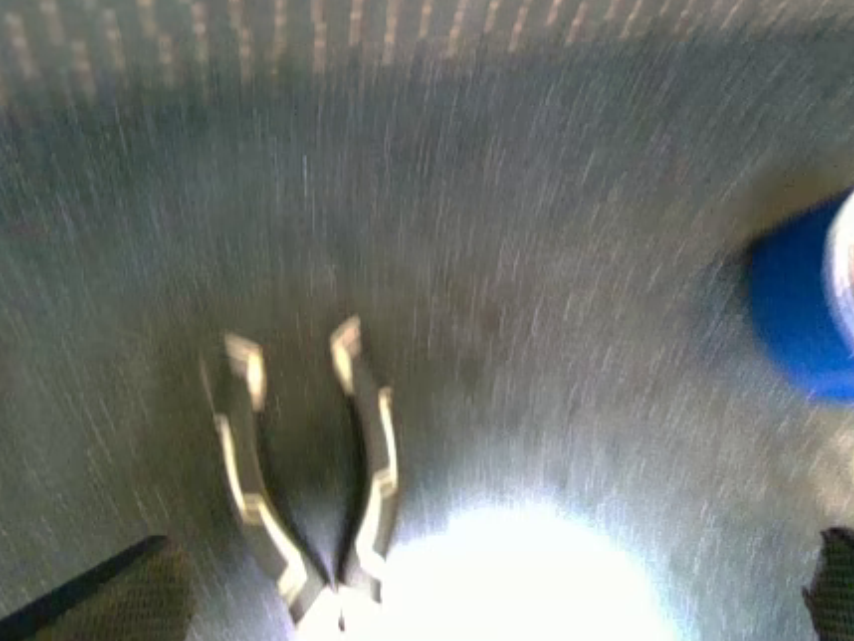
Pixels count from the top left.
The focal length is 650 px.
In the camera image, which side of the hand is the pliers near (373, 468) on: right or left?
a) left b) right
a) left
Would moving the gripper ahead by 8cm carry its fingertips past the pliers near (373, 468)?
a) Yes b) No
b) No
